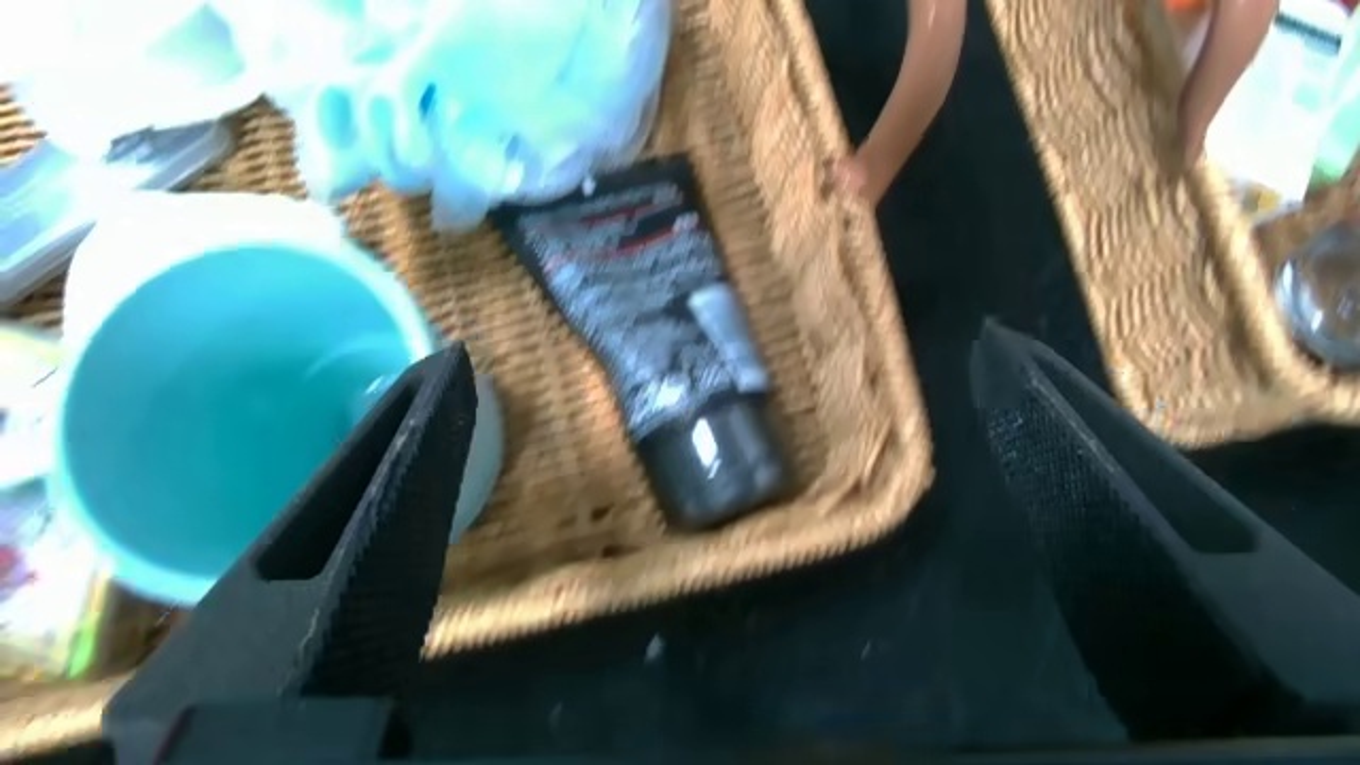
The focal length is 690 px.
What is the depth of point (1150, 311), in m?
0.240
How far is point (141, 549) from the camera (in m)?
0.140
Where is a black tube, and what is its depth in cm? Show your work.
Position in the image: (647, 330)
Endpoints: (592, 191), (718, 520)
Apparent size = sqrt((718 - 592)^2 + (520 - 191)^2) = 352 px
True size ≈ 11.8 cm
Depth = focal length * true size / apparent size = 690 * 11.8 / 352 = 23.1 cm
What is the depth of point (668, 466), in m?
0.211
